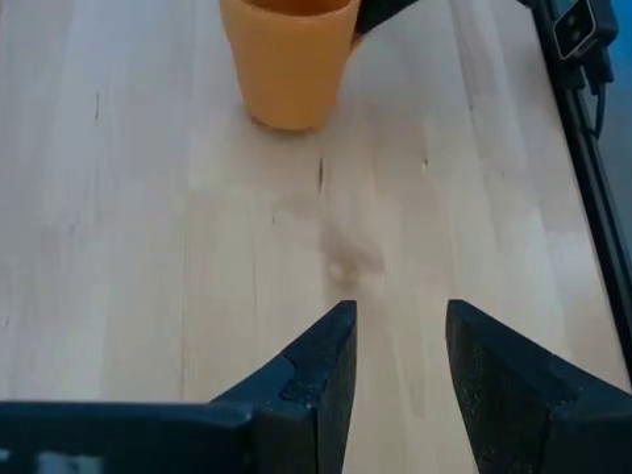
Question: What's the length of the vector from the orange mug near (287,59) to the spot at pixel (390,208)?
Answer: ~5.3 inches.

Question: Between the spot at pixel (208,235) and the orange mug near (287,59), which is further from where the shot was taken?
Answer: The spot at pixel (208,235).

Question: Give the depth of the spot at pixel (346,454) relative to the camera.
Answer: ~10.8 inches.

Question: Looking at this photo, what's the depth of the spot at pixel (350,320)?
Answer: ~3.6 inches.

